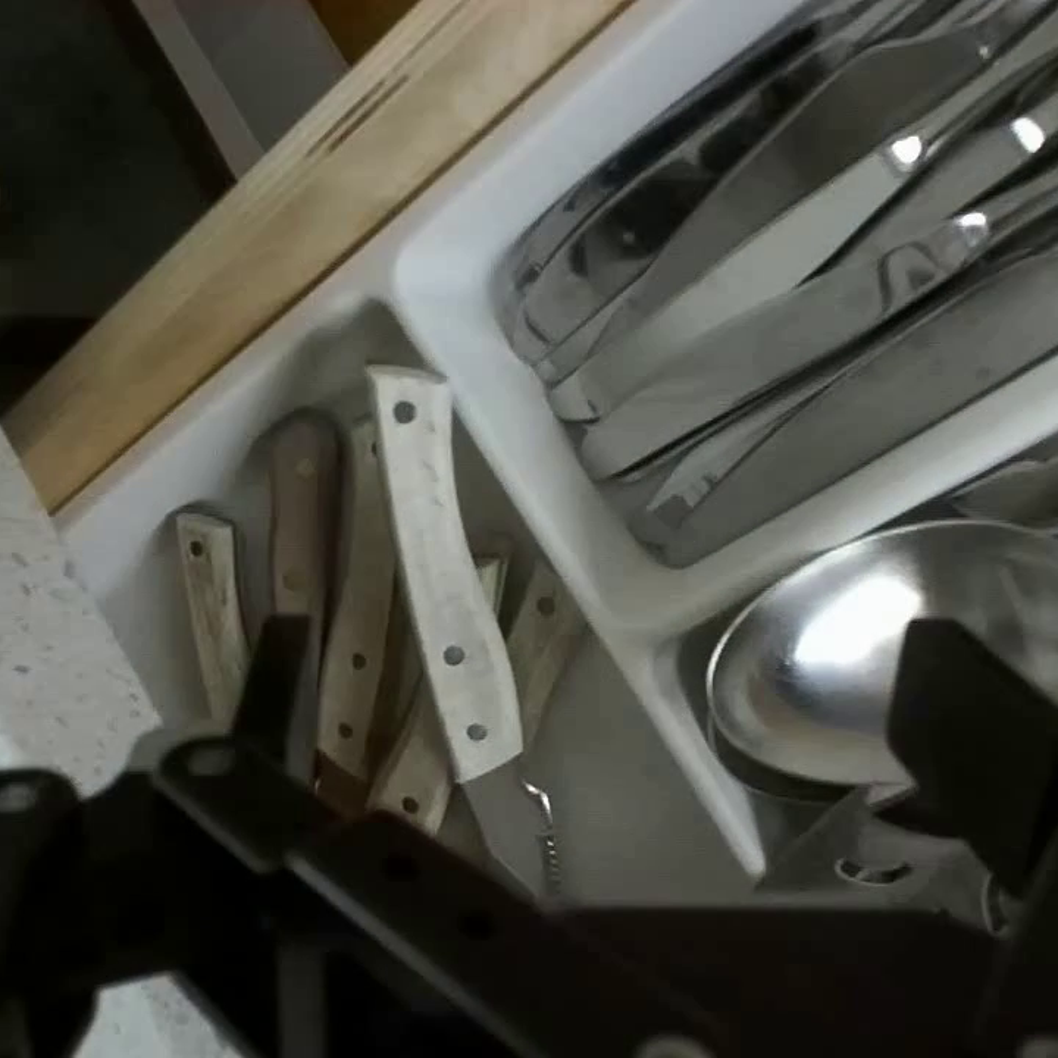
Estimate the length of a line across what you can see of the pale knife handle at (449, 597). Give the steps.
Physical size ≈ 11.1 cm
Edges: (399, 369), (488, 770)
Size in pixels = √((488 − 399)² + (770 − 369)²) = 411 px
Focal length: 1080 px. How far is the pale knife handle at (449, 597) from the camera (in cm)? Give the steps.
Distance = focal length × physical size ÷ size in pixels = 1080 × 11.1 ÷ 411 = 29.2 cm
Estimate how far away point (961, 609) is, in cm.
22.2
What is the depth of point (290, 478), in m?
0.327
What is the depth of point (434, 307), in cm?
28.1
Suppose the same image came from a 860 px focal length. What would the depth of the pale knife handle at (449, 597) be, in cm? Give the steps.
Distance = focal length × physical size ÷ size in pixels = 860 × 11.1 ÷ 411 = 23.2 cm
